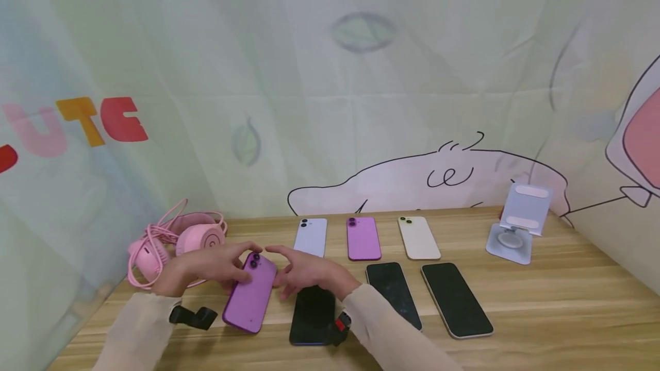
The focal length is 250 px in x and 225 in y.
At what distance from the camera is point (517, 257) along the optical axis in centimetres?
52.3

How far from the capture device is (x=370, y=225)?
618mm

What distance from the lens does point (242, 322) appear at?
1.265ft

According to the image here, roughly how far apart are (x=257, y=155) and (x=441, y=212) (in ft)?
1.604

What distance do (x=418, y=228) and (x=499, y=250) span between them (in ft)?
0.563

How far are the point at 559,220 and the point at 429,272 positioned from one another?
39.4 cm

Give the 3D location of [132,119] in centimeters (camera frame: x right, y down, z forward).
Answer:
(-41.5, -14.7, 50.5)

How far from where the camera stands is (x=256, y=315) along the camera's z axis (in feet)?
1.361

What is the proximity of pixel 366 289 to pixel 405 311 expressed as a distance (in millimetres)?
139

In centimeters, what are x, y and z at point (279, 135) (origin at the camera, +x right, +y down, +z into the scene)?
(-13.1, -12.1, 54.4)

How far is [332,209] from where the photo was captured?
2.167 ft

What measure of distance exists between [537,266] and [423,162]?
12.76 inches

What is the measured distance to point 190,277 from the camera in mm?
355

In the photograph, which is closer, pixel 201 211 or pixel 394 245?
pixel 394 245

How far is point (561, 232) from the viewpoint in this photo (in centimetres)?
58.4

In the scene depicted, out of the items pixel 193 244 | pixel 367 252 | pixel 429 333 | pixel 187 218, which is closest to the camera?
pixel 429 333

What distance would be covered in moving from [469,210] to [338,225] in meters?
0.353

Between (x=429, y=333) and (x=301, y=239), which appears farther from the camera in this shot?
(x=301, y=239)

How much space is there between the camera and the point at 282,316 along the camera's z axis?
16.68 inches

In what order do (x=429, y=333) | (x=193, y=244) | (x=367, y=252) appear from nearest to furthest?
(x=429, y=333)
(x=193, y=244)
(x=367, y=252)

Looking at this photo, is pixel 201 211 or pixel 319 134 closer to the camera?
pixel 319 134

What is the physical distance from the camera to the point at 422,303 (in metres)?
0.436

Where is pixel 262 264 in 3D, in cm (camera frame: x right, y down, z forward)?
(-15.1, 17.0, 48.9)
